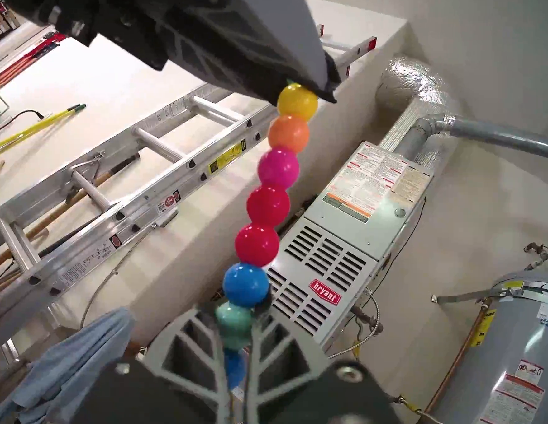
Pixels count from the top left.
Input: what is distance of the spot at pixel (336, 31) to the camera
Answer in a sentence.
Output: In camera coordinates, the spot at pixel (336, 31) has a depth of 1.95 meters.
Input: Please identify which of the spot at pixel (425, 269) and the spot at pixel (312, 234) is nearest the camera. Answer in a sentence.
Output: When the spot at pixel (425, 269) and the spot at pixel (312, 234) are compared by distance to the camera, the closer is the spot at pixel (312, 234).
Input: Depth to the spot at pixel (327, 39), please. Answer in a sentence.
Output: The camera is separated from the spot at pixel (327, 39) by 1.89 meters.
Input: What depth does the camera see the spot at pixel (480, 408) at? Answer in a sentence.
Output: The spot at pixel (480, 408) has a depth from the camera of 0.98 meters.
